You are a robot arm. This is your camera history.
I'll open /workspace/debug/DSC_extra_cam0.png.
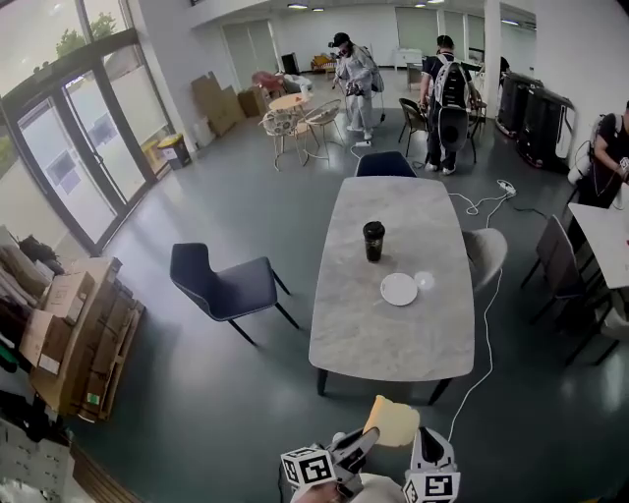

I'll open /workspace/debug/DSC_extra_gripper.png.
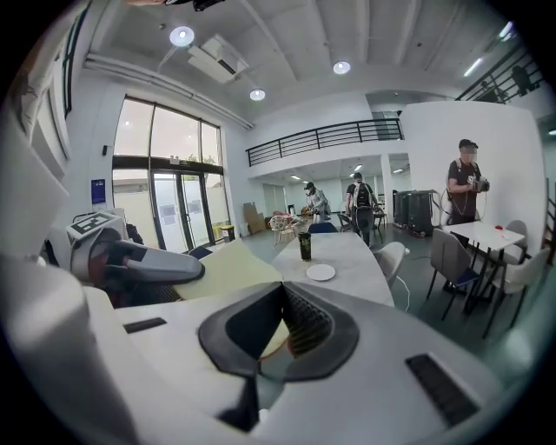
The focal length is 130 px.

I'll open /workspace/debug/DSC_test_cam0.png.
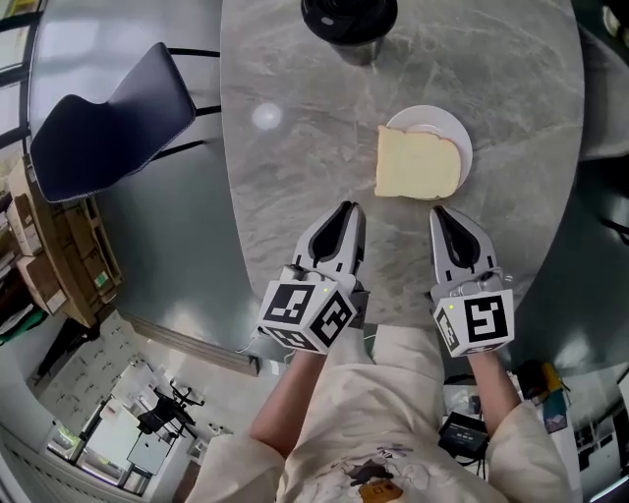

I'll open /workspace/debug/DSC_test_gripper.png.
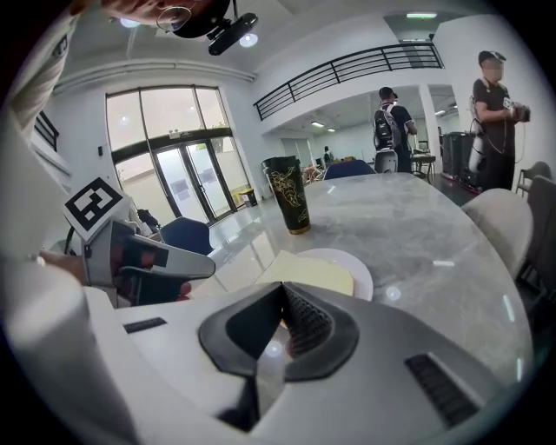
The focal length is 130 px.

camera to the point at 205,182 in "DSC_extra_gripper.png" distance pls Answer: 12.9 ft.
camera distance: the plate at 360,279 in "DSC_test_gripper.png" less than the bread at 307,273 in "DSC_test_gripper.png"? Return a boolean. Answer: True
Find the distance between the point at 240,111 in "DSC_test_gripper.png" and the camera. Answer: 11.9 ft.
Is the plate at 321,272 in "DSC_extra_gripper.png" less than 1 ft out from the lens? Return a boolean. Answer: False
